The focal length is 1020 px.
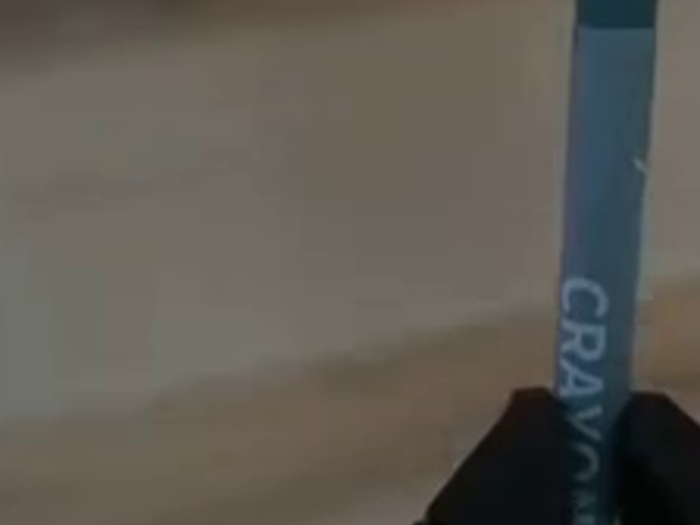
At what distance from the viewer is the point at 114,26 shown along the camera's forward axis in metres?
0.13

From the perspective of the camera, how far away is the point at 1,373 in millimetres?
141

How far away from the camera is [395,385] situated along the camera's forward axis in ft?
0.46

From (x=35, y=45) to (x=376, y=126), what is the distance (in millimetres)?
43

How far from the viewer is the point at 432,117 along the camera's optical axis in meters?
0.13

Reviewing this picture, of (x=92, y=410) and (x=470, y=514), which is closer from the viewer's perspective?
(x=470, y=514)

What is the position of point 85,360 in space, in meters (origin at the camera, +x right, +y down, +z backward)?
(-0.034, 0.013, -0.141)

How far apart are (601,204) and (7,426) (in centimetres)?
9.0

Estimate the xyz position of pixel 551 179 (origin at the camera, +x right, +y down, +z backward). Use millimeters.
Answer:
(27, -11, -134)

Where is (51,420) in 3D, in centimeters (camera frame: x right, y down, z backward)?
(-3.9, 2.1, -14.3)

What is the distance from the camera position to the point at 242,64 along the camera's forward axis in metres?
0.13

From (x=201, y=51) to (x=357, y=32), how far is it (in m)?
0.02

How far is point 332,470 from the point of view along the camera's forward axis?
144mm

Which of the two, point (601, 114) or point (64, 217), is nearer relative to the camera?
point (601, 114)

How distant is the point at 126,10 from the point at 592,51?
6.5 centimetres

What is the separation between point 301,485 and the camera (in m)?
0.14

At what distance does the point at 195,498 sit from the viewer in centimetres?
14.5

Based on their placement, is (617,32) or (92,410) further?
(92,410)

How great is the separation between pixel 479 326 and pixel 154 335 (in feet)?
0.14

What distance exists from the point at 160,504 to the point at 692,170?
0.284 feet

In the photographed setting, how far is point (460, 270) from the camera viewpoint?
0.449 feet
